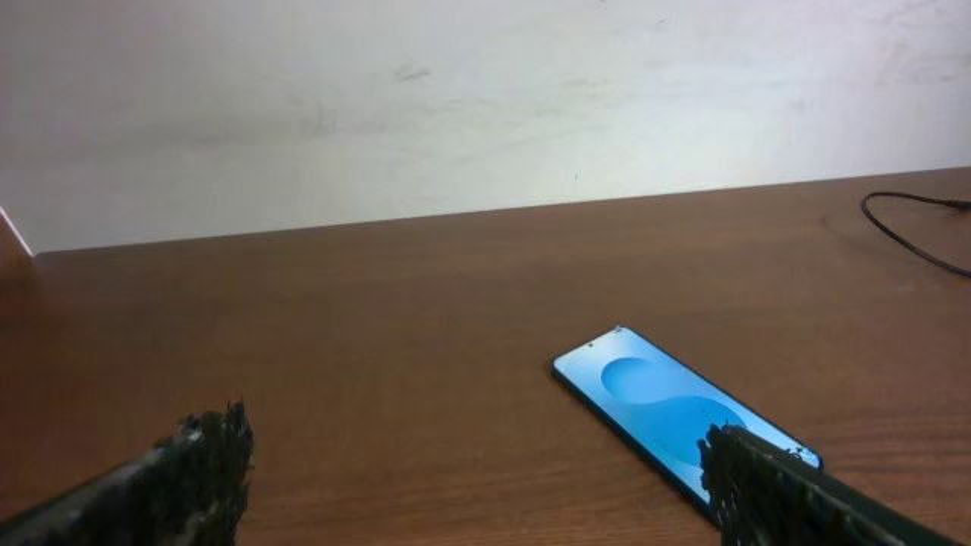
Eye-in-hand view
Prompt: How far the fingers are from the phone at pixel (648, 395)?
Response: 25.6cm

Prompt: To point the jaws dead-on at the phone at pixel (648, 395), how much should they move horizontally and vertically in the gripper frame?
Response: 10.7cm to the right, 14.1cm down

